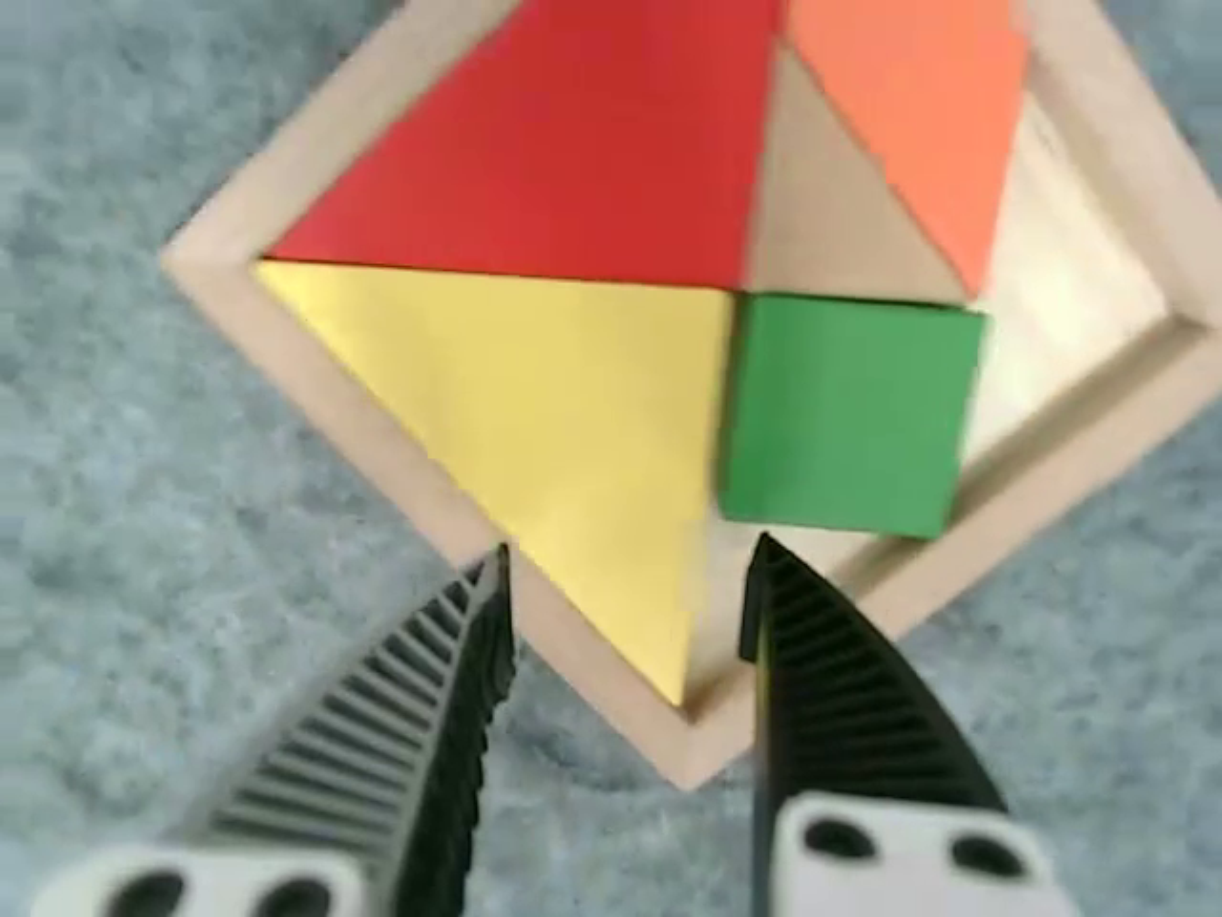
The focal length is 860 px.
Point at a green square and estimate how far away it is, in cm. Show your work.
Location: (846, 411)
Edge pixels: (723, 402), (964, 424)
Apparent span = √((964 − 723)² + (424 − 402)²) = 242 px
Actual span ≈ 3.7 cm
Depth = focal length × actual span ÷ apparent span = 860 × 3.7 ÷ 242 = 13.1 cm
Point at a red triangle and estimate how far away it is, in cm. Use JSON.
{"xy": [552, 142], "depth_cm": 12.3}
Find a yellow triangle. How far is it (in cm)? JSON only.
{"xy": [545, 400], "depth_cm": 13.3}
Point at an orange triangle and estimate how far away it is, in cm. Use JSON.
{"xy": [919, 106], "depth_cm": 12.2}
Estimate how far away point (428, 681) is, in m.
0.100
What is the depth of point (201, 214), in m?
0.125
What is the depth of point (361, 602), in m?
0.151
